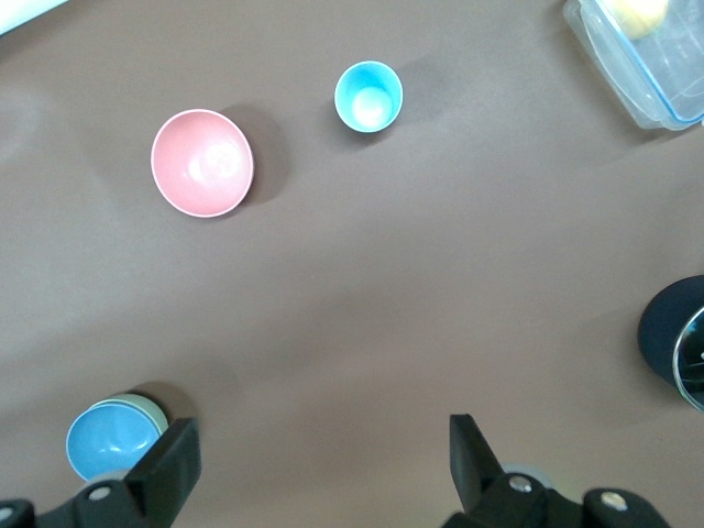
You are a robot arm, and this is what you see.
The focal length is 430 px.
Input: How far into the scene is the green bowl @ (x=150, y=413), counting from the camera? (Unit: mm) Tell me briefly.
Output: The green bowl @ (x=150, y=413) is at a depth of 630 millimeters.
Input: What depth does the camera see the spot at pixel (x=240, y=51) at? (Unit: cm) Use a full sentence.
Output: The distance between the lens and the spot at pixel (x=240, y=51) is 55.9 centimeters.
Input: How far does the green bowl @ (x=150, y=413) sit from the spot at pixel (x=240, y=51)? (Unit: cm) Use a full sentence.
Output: The green bowl @ (x=150, y=413) lies at a distance from the spot at pixel (x=240, y=51) of about 53.1 centimeters.
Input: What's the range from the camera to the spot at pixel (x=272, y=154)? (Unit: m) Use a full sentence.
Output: From the lens, the spot at pixel (x=272, y=154) is about 0.583 meters away.
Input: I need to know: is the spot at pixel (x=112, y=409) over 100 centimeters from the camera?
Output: no
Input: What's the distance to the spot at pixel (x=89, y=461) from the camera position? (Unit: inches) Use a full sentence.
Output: The range from the camera to the spot at pixel (x=89, y=461) is 25.6 inches.
